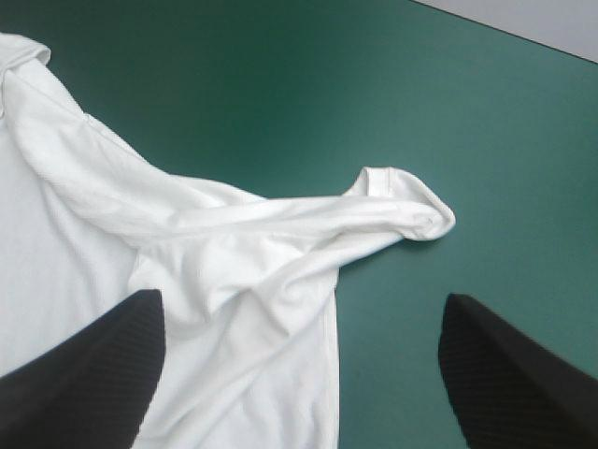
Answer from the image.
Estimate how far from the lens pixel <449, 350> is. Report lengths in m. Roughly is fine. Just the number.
0.11
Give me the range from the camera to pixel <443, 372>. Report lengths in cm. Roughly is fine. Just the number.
12
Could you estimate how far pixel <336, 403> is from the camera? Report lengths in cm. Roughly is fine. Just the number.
37
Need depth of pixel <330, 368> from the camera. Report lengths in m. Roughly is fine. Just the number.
0.38
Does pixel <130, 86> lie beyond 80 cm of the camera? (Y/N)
N
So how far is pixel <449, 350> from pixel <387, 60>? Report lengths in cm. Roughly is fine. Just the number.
42
